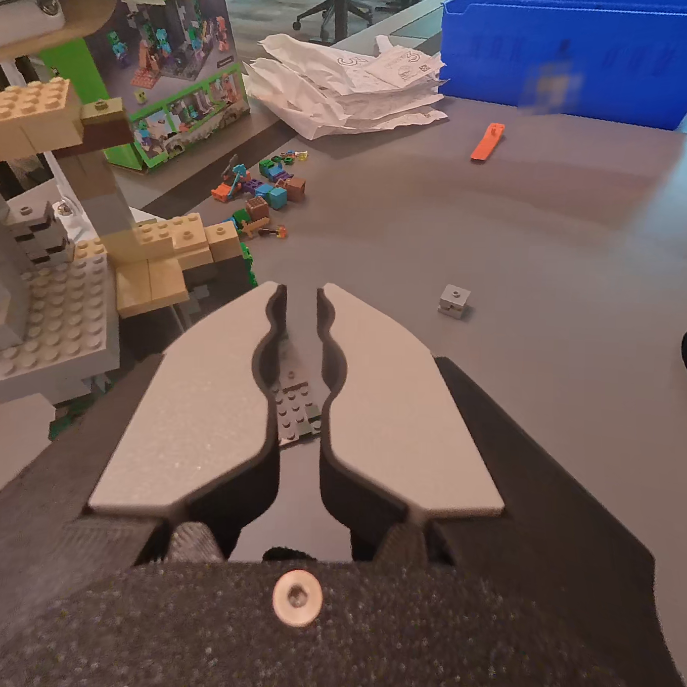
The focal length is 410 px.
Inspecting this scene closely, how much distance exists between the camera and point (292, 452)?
228mm

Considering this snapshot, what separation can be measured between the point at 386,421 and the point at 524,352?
21.9 cm

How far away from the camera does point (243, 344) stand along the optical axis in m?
0.095

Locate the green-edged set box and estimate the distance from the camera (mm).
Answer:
(177, 84), 415 mm

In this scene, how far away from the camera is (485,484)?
7.1 cm

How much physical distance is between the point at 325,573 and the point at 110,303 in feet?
0.528

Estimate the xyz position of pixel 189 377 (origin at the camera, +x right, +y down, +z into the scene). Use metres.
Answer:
(-0.033, 0.007, 0.085)

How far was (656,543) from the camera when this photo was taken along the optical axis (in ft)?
0.672

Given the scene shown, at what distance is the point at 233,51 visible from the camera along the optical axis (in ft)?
1.525

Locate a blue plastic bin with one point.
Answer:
(582, 58)

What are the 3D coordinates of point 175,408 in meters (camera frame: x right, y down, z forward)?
(-0.033, 0.013, 0.078)

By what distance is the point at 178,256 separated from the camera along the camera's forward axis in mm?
186

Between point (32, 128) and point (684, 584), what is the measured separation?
12.36 inches

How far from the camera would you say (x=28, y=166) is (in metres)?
1.750

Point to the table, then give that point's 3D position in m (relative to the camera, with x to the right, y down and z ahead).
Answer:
(503, 252), at (0.123, -0.074, 0.333)

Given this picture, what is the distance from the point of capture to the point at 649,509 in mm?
214

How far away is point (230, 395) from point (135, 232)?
5.92 inches
